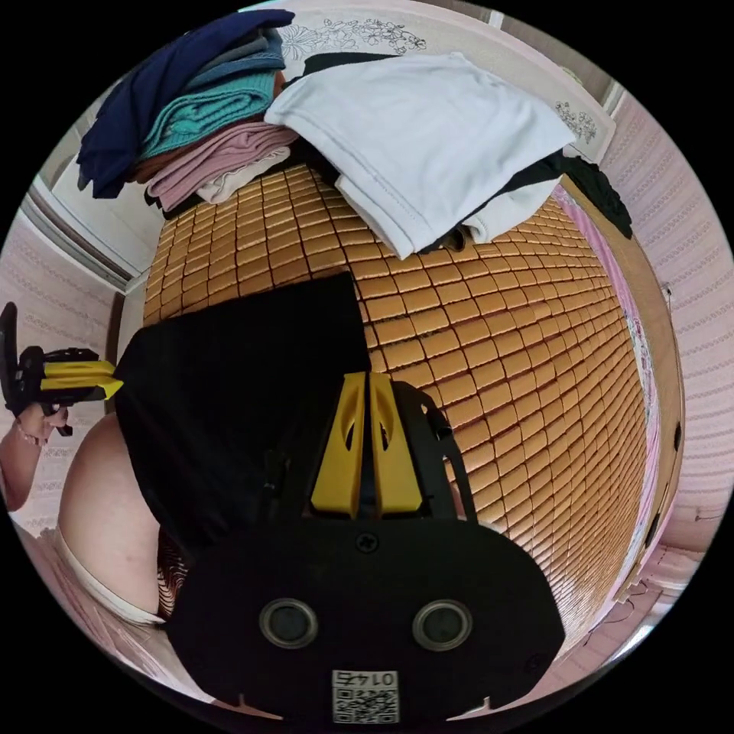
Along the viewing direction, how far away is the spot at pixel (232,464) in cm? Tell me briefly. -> Approximately 15.4 centimetres.
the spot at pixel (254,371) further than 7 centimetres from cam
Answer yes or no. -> Yes.
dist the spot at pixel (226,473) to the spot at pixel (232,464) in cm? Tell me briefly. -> Roughly 1.1 centimetres in a straight line.
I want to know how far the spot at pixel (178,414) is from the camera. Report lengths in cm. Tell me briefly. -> The spot at pixel (178,414) sits about 15.4 centimetres away.
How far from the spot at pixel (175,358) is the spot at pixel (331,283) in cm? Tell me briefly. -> Roughly 17.4 centimetres.
